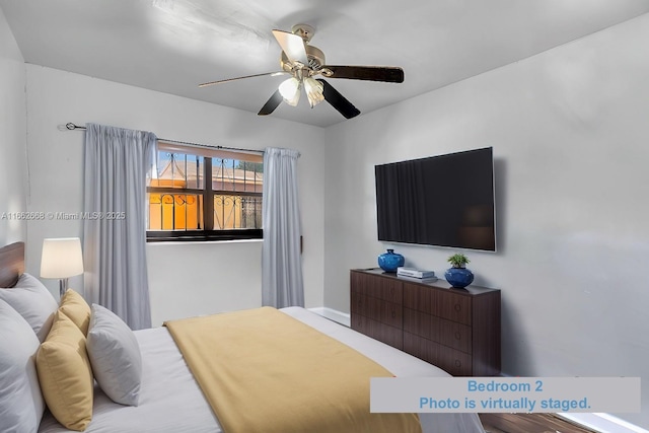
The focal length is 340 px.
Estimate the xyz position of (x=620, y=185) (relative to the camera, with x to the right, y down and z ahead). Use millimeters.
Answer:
(1873, -199, 2168)

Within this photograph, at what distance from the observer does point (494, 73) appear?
282cm

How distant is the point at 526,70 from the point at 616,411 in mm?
2381

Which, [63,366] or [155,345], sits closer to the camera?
[63,366]

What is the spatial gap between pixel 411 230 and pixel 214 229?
85.5 inches

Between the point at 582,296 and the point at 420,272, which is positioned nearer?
the point at 582,296

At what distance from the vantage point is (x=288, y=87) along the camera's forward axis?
7.20ft

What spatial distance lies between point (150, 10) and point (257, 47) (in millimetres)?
698

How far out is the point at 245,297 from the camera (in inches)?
156

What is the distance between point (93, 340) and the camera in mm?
1424

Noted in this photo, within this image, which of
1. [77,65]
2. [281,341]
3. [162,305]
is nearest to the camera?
[281,341]

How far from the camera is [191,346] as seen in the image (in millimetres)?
1896

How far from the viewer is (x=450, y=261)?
2.87 meters

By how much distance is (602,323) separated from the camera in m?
2.22

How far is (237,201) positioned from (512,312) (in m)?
3.03

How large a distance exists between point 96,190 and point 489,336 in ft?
11.5

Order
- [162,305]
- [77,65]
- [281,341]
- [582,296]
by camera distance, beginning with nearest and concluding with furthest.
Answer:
[281,341]
[582,296]
[77,65]
[162,305]

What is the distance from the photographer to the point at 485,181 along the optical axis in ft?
8.98

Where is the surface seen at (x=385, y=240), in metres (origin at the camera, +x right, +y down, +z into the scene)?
(0.66, 0.26, 3.69)

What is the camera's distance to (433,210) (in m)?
3.15

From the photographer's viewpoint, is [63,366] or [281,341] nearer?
[63,366]

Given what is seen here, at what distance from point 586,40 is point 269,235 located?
330cm

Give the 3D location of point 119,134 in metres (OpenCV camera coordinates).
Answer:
(-1.90, -0.76, 3.16)
